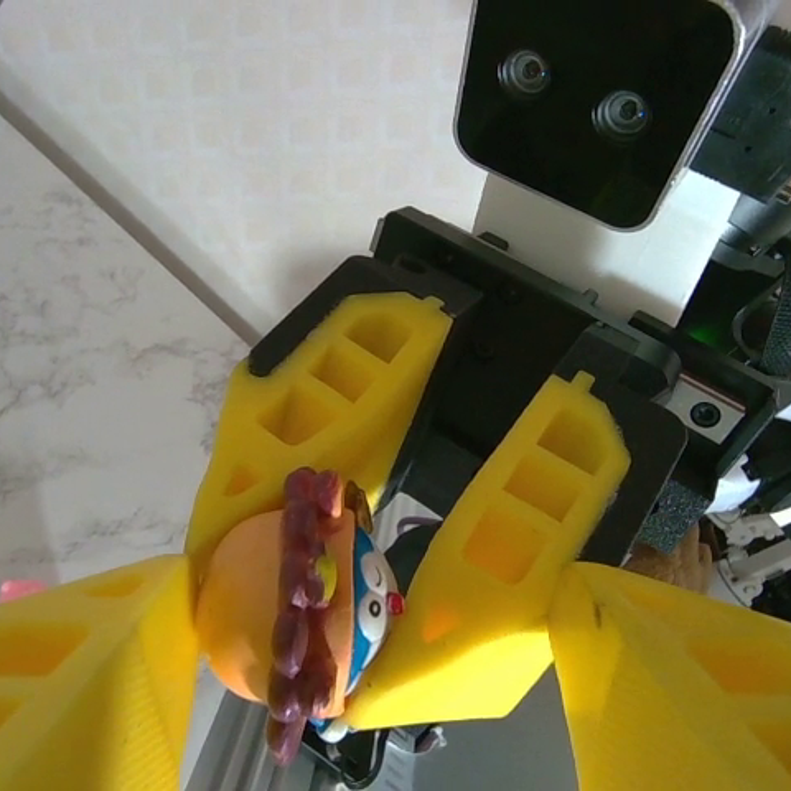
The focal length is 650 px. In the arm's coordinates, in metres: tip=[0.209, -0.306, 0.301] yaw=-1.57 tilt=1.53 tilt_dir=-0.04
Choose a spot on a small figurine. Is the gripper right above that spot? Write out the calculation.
Small figurine: at (299, 600)
Going straight down, the gripper lands at: (381, 593)
Gap right in the image ≈ -0.017 m
Gap up in the image ≈ -0.014 m
Image right, in the arm's axes = (cos(yaw), sin(yaw)) = (cos(-1.57), sin(-1.57)) = (0.001, -1.000)
Image up, in the arm's axes = (-sin(yaw), cos(yaw)) = (1.000, 0.001)
Move = gap right * image right + gap up * image up = -0.017 * (0.001, -1.000) + (-0.014) * (1.000, 0.001) = (-0.014, 0.017) m
New position = tip + move = (0.209, -0.306) + (-0.014, 0.017) = (0.195, -0.289) m
Length of the move = sqrt((-0.014)^2 + 0.017^2) = 0.022 m
Lined up (within 0.02 m)? 0.022 >= 0.02, so no
